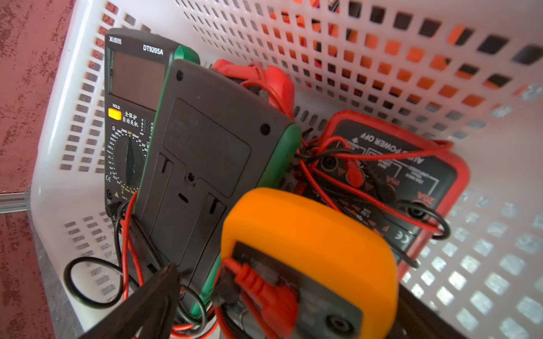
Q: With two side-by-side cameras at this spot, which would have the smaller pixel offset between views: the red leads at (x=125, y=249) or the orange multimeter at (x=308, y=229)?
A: the red leads
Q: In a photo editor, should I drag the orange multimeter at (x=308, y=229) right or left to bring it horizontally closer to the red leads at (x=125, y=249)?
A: left
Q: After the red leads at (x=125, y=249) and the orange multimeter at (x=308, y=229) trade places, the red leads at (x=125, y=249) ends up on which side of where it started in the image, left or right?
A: right
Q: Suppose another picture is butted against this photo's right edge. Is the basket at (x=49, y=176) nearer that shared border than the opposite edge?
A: no
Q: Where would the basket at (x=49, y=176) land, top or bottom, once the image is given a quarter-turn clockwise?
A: top
